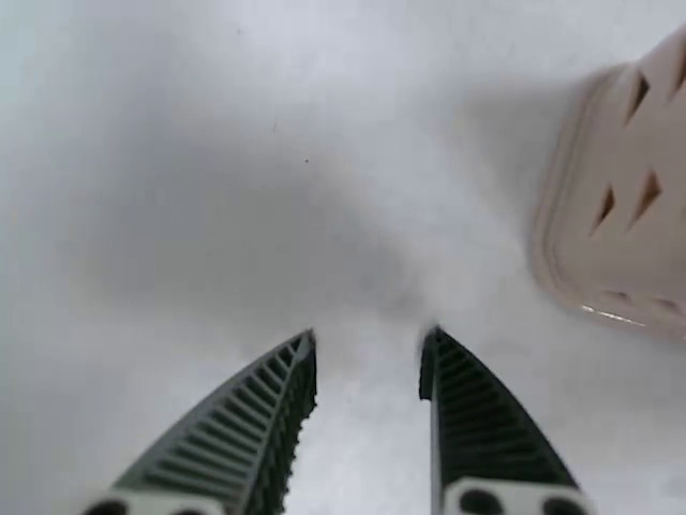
The surface at (456, 414) or the surface at (84, 461): which one is nearer the camera?
a. the surface at (456, 414)
b. the surface at (84, 461)
a

Any idea how far the surface at (429, 266) is from the surface at (456, 414)?
a. 5.7 centimeters
b. 10.3 centimeters
c. 18.6 centimeters
a

Depth reading at the surface at (429, 266)?
a. 138.2 centimeters
b. 31.2 centimeters
c. 14.8 centimeters
d. 65.7 centimeters
c

For this image, is the surface at (225, 85) less than 32 centimeters away from the camera?
a. No
b. Yes
b

checking depth order, the surface at (227, 390) or the surface at (35, 440) nearer the camera?
a. the surface at (227, 390)
b. the surface at (35, 440)
a

